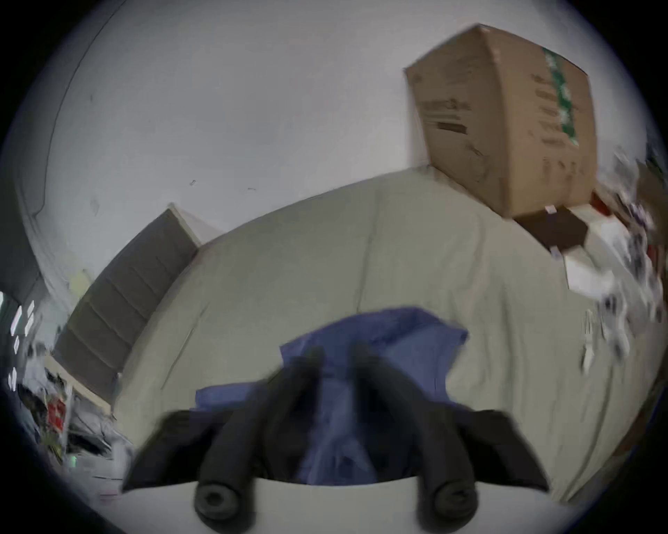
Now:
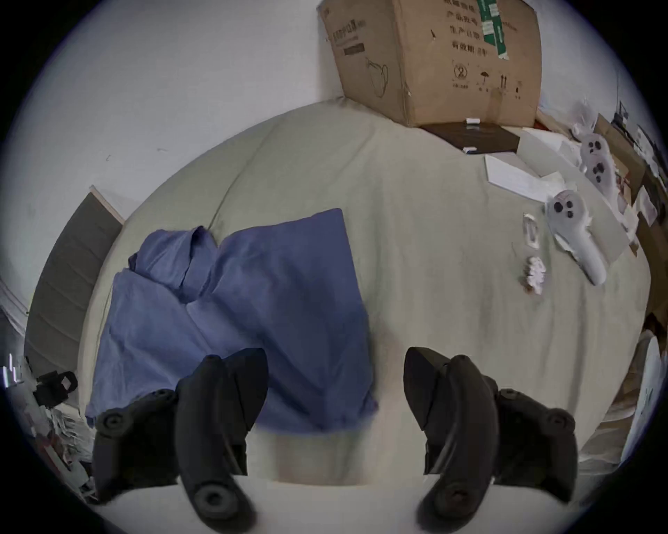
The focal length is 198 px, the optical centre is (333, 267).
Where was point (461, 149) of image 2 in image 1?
[549, 251]
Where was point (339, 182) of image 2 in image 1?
[474, 285]
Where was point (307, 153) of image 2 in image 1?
[434, 244]
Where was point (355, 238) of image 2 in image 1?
[495, 340]
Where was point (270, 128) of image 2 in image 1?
[373, 196]
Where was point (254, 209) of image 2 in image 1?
[405, 298]
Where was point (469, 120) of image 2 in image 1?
[547, 208]
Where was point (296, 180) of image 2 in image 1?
[436, 275]
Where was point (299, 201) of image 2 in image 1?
[446, 300]
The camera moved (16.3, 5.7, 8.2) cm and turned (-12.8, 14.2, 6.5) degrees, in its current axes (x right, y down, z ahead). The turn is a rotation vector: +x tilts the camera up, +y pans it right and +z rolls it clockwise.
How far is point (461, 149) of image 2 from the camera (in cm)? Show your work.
In image 1: (549, 251)
Lens distortion: too large to triangulate
Estimated depth ≈ 26.0 cm
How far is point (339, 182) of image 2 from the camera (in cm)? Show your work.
In image 1: (474, 285)
Lens distortion: too large to triangulate
Estimated depth ≈ 26.4 cm
